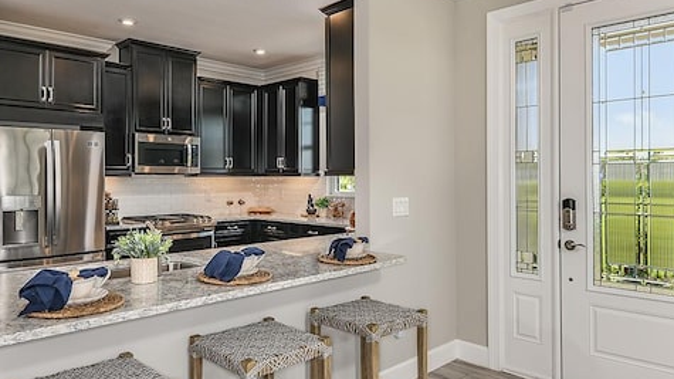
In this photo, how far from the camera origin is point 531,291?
11.5 ft

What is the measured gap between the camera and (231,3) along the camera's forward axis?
3.95m

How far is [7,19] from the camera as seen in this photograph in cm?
418

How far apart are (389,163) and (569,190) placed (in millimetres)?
1152

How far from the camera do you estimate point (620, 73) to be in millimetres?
3123

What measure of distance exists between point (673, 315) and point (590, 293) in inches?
16.6

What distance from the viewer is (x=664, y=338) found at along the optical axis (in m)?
3.01

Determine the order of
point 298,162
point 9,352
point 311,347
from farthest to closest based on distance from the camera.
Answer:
point 298,162, point 311,347, point 9,352

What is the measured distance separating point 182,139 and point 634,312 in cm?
414

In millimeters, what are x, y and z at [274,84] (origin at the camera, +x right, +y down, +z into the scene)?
(-741, -1241, 5940)

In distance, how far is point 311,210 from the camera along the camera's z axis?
5996 mm

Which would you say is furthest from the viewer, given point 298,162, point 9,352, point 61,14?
point 298,162

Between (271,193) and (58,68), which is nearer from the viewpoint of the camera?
(58,68)

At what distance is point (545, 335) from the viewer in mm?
3452

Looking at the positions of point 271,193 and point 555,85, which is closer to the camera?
point 555,85

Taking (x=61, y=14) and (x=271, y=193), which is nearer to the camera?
(x=61, y=14)

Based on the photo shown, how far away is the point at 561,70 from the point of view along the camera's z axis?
10.9 ft

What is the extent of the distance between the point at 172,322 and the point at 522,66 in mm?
2778

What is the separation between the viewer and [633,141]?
3.08 m

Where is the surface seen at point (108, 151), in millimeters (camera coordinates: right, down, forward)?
(-2180, -365, 4729)

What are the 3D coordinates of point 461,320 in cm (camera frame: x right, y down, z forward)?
(91, 96, 386)

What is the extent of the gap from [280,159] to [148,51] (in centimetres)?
187

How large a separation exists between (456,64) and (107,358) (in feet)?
9.88
